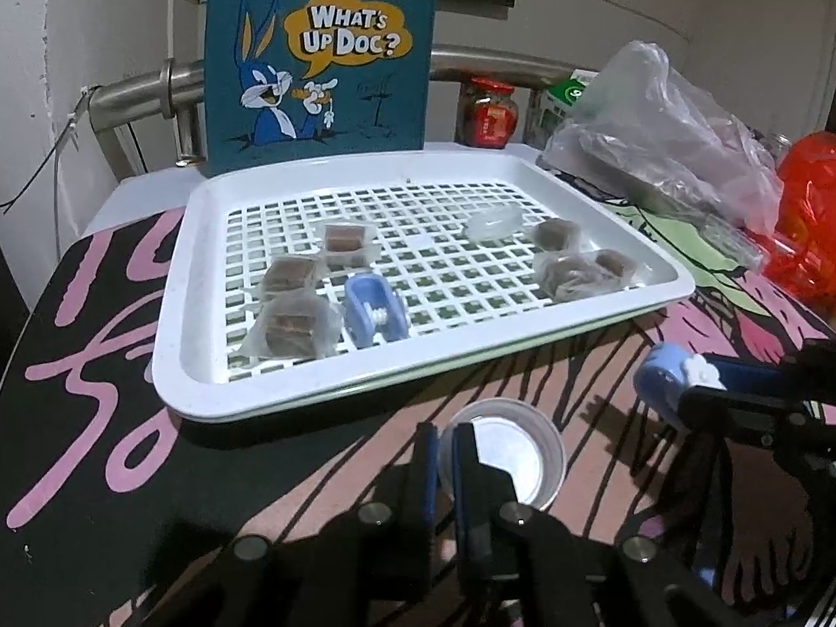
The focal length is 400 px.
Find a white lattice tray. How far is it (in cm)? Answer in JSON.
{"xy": [473, 302], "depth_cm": 22.7}
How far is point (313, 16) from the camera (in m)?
0.32
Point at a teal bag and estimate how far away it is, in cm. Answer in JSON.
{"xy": [317, 57], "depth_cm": 35.3}
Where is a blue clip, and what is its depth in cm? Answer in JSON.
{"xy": [375, 311], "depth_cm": 18.5}
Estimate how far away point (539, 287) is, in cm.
24.6
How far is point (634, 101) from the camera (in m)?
0.39
